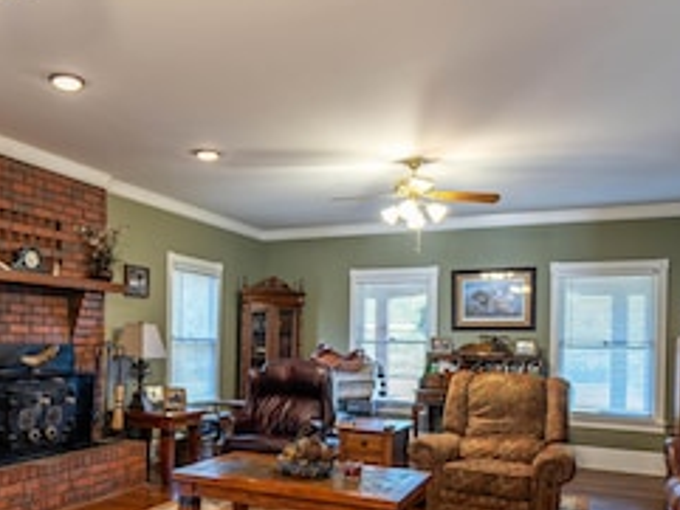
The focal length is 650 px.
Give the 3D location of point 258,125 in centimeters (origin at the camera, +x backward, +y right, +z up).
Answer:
(-415, -55, 76)

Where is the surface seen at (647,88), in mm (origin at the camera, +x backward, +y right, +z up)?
(-3697, 1519, 801)

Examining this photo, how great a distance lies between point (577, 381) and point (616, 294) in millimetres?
919

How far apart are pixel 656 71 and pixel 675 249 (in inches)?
137

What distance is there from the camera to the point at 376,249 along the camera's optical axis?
751cm

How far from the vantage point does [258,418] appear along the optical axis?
5.39m

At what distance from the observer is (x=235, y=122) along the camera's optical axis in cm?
410

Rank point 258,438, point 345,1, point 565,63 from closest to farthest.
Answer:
point 345,1 → point 565,63 → point 258,438

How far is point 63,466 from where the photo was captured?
414 cm

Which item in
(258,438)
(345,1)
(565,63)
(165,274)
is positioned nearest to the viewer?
(345,1)

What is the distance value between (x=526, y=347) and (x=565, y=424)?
2045mm

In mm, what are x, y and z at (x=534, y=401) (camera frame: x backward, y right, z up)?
(-4755, 1335, -1089)

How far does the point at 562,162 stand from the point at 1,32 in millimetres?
3785

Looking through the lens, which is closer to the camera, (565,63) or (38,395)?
(565,63)

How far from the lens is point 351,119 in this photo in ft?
13.4

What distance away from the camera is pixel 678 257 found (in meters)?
6.49

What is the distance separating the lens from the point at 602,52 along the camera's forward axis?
324cm

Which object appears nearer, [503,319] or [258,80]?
[258,80]

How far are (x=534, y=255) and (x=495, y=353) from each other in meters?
1.09

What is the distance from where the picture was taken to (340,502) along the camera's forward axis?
303cm

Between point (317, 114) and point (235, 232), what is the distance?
3653 millimetres

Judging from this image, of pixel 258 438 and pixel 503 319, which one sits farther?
pixel 503 319

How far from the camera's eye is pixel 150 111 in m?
3.89
